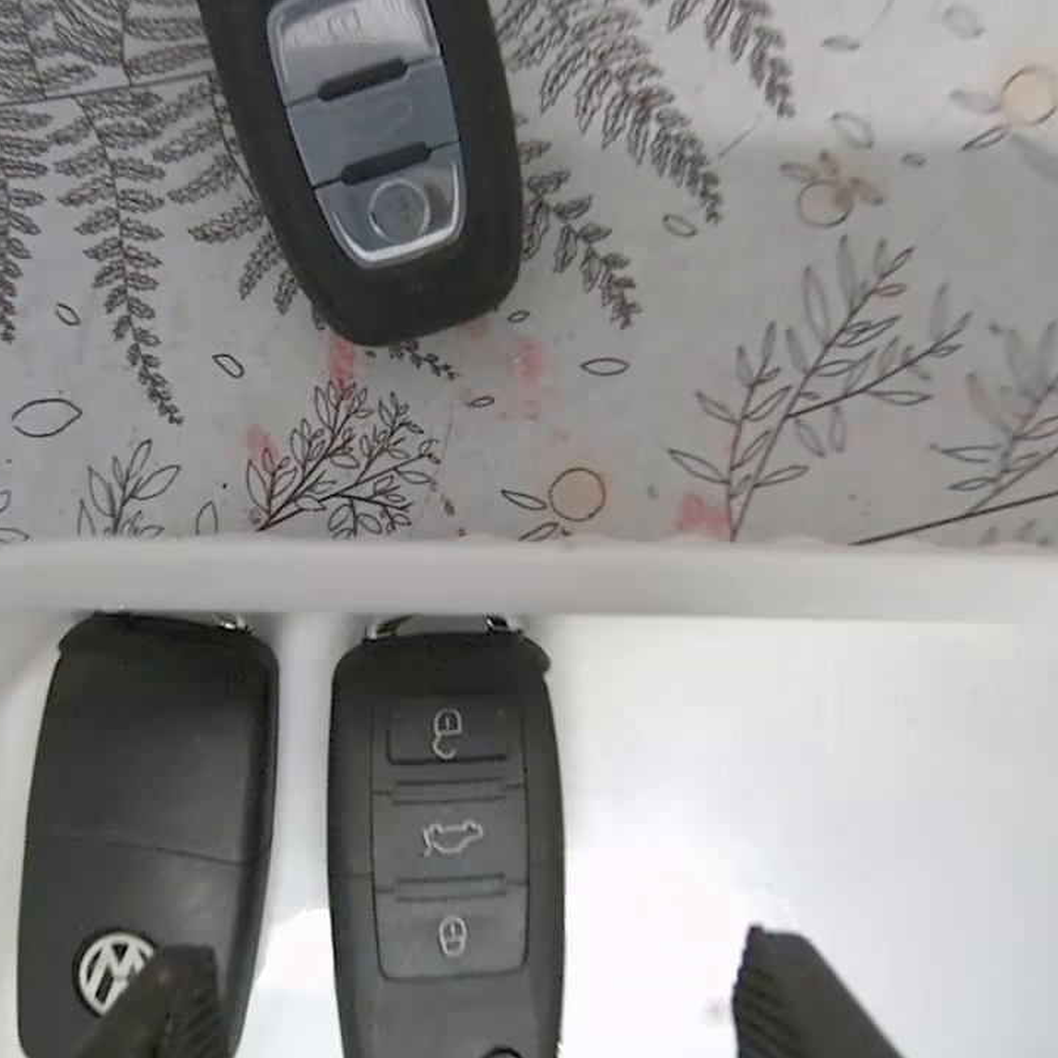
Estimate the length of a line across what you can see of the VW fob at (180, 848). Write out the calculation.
Physical span ≈ 3.4 cm
Edges: (25, 836), (267, 856)
Span in pixels = sqrt((267 - 25)^2 + (856 - 836)^2) = 243 px
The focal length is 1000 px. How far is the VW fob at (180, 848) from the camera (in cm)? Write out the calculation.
Distance = focal length * physical span / span in pixels = 1000 * 3.4 / 243 = 14.0 cm
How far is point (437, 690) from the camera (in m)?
0.139
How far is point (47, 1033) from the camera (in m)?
0.142
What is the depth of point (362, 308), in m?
0.140
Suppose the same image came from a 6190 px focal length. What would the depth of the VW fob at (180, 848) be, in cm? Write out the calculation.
Distance = focal length * physical span / span in pixels = 6190 * 3.4 / 243 = 86.6 cm
